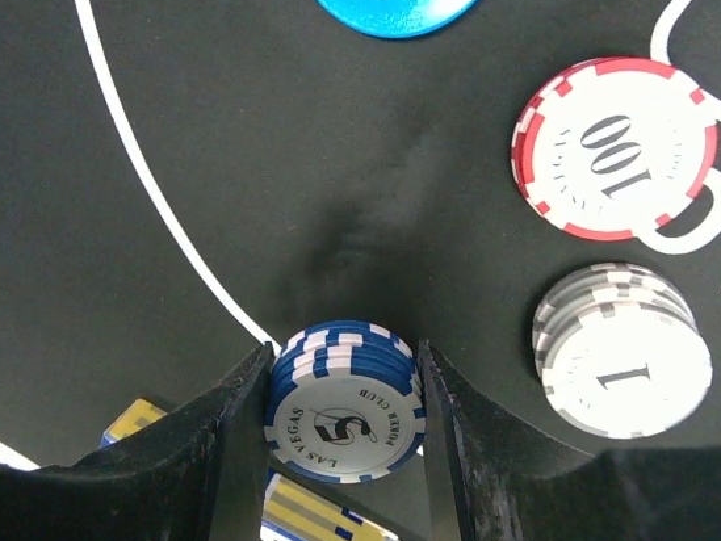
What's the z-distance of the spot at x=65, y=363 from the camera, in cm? About 19.4 centimeters.
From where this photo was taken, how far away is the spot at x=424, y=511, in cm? About 5.3 centimeters.
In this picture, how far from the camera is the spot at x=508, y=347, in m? About 0.148 meters.
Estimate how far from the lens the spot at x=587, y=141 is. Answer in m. About 0.113 meters.
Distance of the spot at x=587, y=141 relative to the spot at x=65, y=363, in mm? About 192 millimeters.
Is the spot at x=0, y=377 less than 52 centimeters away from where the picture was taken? Yes.
